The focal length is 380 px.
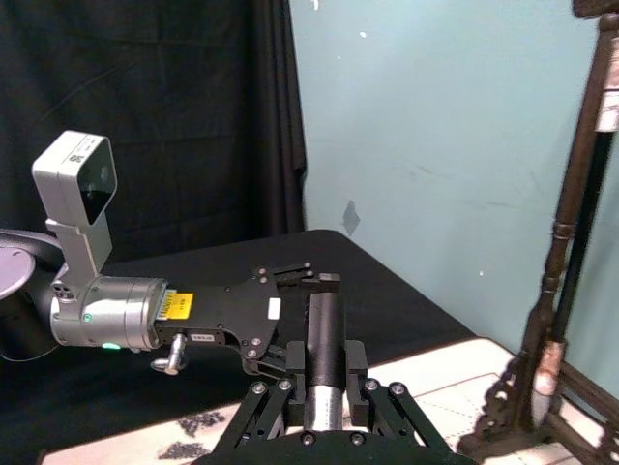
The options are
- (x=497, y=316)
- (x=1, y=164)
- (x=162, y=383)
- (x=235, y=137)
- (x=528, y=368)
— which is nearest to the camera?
(x=528, y=368)

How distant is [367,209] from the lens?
0.70m

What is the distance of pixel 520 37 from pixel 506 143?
0.344 feet

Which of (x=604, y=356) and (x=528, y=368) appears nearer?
(x=528, y=368)

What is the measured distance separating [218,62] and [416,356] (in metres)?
0.77

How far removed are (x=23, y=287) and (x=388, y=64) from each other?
0.54 metres

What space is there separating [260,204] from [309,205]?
0.468ft

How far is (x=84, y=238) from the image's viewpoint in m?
0.25

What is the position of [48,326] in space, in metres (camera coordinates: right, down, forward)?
(-0.205, 0.073, 0.294)

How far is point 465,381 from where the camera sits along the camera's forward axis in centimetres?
39.9

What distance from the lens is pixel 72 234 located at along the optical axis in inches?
9.69

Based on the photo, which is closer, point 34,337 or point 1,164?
point 34,337

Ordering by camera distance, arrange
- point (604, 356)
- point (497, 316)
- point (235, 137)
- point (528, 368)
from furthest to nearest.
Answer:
point (235, 137), point (497, 316), point (604, 356), point (528, 368)

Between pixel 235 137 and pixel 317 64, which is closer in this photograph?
pixel 317 64

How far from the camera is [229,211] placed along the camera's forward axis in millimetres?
1008

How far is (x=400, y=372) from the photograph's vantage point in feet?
1.36

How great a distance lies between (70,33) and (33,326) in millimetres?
652

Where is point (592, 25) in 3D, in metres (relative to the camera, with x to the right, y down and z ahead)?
(0.239, -0.176, 0.318)

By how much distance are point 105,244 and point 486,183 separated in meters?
0.40

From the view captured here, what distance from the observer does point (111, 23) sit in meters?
0.73

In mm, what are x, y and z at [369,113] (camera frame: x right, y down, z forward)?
(101, -203, 643)

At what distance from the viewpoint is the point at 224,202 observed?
993mm

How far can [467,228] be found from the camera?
0.48m
